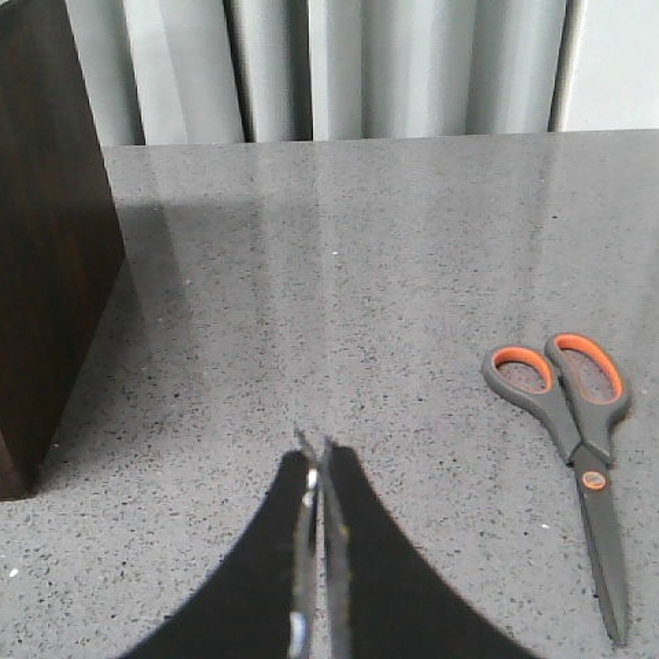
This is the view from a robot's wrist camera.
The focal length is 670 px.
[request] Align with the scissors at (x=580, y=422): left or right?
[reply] right
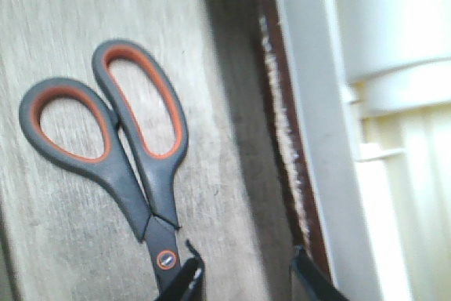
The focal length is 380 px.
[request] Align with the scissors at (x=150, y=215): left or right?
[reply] left
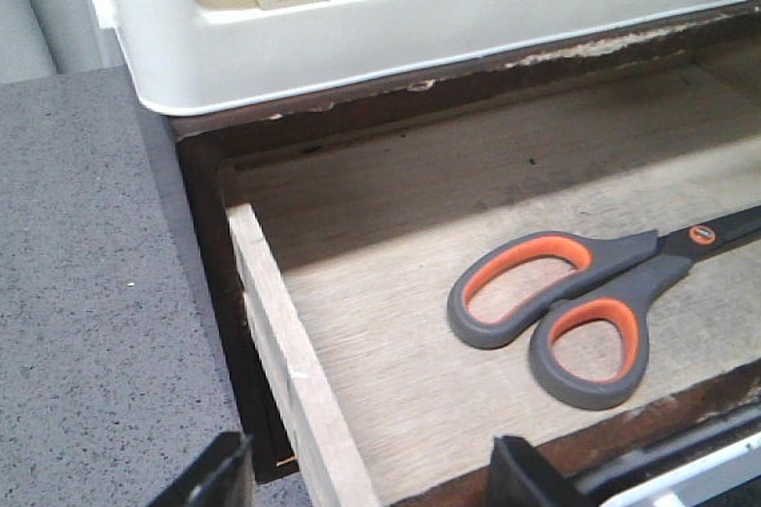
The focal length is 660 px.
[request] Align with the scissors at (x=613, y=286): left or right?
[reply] right
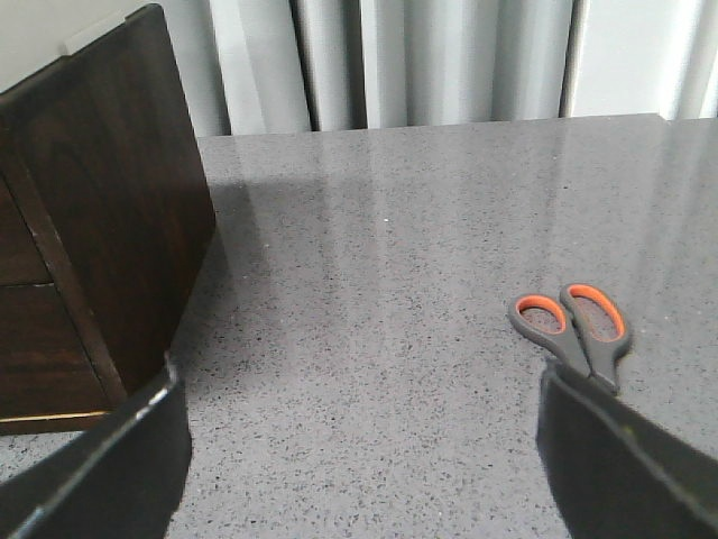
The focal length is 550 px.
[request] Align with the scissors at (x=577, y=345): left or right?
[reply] right
